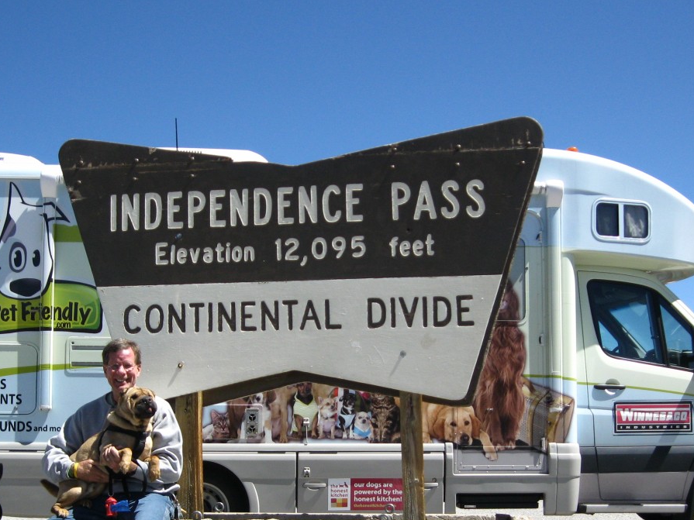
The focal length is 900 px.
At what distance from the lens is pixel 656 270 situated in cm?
881

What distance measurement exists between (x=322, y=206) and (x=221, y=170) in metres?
0.66

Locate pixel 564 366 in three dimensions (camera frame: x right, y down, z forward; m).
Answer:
(1.92, 0.94, 7.94)

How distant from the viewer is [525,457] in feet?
25.4

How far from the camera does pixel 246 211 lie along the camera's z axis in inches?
214

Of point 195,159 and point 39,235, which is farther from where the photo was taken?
point 39,235

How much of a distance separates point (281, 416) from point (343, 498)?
88cm

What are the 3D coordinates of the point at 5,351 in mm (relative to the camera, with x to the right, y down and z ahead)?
(-2896, 779, 7688)

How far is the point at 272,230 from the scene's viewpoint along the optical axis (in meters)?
5.38

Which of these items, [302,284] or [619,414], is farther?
[619,414]

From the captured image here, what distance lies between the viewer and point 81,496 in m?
4.71

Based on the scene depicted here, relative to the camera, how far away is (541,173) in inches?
324

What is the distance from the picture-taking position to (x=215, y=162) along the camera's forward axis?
5.50 m

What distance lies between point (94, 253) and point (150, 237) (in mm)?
370

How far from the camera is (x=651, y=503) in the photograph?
8.24 meters

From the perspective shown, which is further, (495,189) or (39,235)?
(39,235)

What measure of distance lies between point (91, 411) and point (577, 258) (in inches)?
196

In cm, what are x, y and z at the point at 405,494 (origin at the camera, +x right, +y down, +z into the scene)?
(33, 132, 501)

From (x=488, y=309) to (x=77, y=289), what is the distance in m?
4.08

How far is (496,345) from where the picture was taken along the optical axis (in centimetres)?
798

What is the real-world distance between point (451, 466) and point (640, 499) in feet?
6.44
